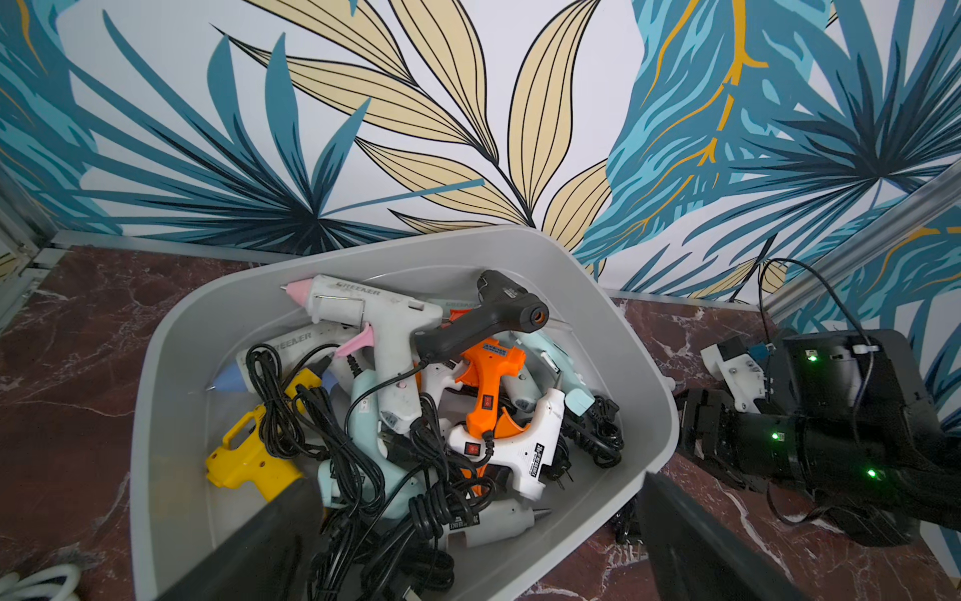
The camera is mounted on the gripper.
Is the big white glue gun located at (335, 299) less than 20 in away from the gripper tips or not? yes
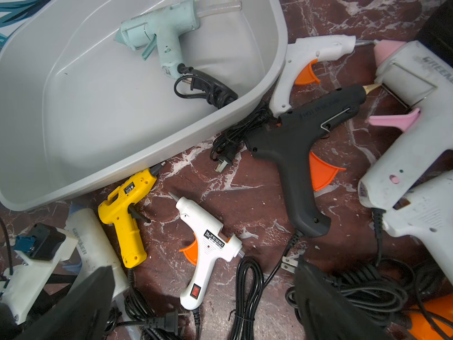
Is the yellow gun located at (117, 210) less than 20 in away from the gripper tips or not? yes
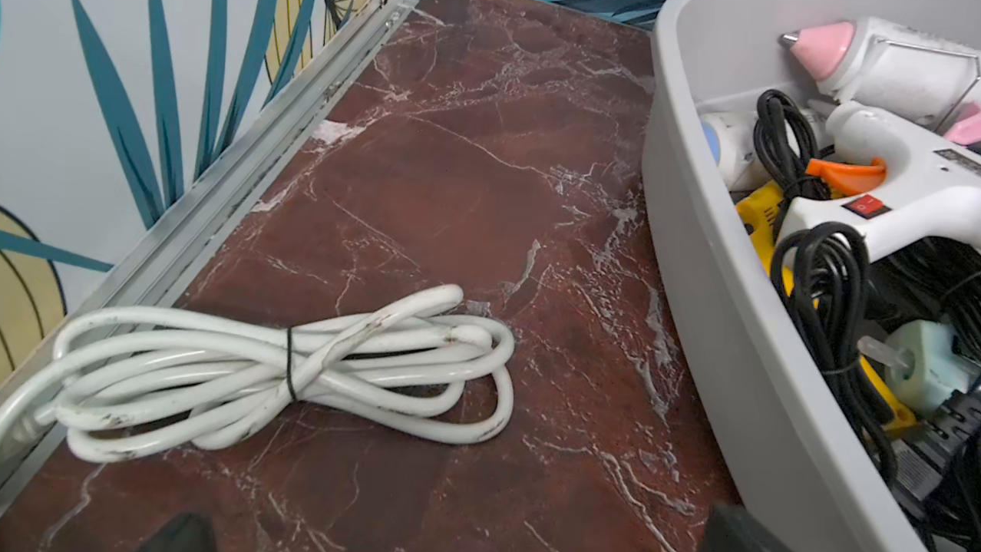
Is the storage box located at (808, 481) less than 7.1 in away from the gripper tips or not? yes
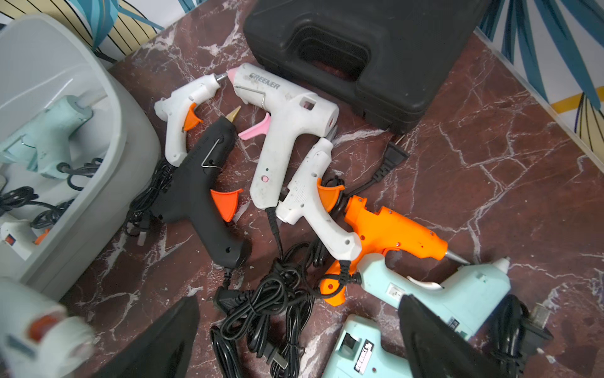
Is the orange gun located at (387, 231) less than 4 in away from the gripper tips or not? no
